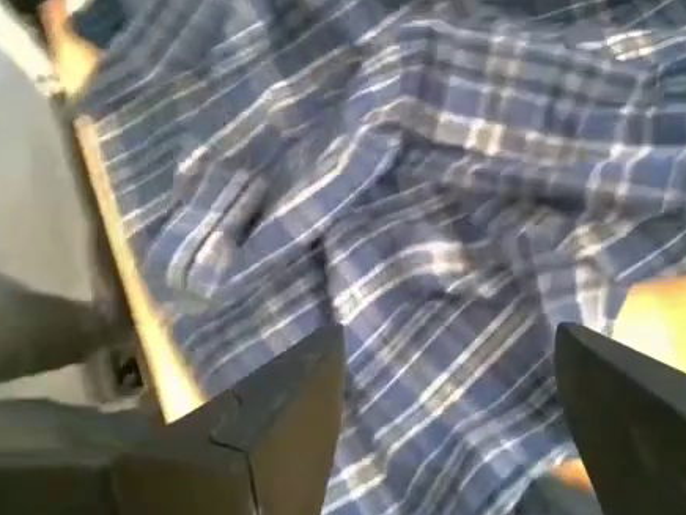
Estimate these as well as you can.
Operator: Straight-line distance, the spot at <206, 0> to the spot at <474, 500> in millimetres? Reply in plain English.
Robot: Close to 487 mm.
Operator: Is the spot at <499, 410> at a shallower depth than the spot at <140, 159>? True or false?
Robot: True.
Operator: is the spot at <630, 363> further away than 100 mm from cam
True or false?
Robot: False.
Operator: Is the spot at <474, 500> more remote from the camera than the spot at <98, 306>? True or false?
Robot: False.
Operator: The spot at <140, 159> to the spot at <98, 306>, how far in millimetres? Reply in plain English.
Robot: roughly 153 mm
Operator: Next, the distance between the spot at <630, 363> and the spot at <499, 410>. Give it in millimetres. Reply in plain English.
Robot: That's roughly 326 mm.
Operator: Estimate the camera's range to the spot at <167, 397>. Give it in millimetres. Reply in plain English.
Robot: 514 mm or so.
